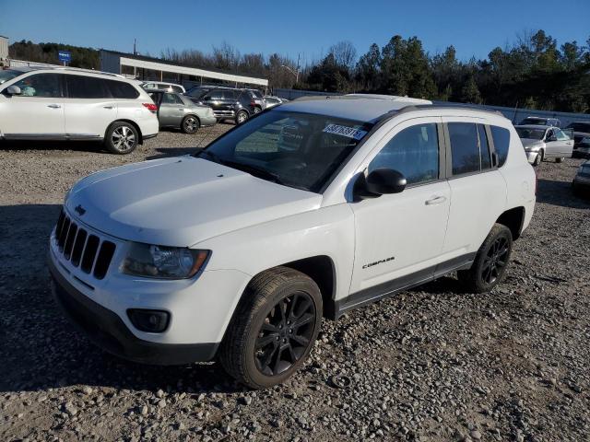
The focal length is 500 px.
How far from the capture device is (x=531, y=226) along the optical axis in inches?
333

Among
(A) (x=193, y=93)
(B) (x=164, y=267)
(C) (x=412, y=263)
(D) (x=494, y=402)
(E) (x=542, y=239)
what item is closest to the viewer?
(B) (x=164, y=267)

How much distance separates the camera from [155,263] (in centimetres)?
270

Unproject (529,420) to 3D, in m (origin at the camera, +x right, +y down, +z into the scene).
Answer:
(1.50, 1.27, 3.18)

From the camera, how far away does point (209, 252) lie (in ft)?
8.84

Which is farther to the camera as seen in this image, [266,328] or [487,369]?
[487,369]

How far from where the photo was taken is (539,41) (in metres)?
74.8

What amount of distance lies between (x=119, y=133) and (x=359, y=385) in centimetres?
964

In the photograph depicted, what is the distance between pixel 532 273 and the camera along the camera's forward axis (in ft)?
19.6

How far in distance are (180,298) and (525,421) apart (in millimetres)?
2299

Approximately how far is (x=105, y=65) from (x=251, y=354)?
4747 cm

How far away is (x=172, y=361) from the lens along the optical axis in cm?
279

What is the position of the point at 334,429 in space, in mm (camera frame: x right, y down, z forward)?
(228, 1215, 2904)

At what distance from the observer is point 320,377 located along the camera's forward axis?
3.42 metres

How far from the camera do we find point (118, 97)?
11.2 m

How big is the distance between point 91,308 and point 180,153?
10.8 meters

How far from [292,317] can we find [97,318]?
117 centimetres

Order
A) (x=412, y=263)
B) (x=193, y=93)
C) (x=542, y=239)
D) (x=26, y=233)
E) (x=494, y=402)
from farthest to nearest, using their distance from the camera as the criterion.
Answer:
(x=193, y=93), (x=542, y=239), (x=26, y=233), (x=412, y=263), (x=494, y=402)

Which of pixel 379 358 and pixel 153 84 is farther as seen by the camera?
pixel 153 84

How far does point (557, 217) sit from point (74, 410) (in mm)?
9074

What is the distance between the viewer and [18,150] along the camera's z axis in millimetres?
10844

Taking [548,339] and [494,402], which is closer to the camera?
[494,402]

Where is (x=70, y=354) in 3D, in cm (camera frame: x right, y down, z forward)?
(-151, 90, 336)
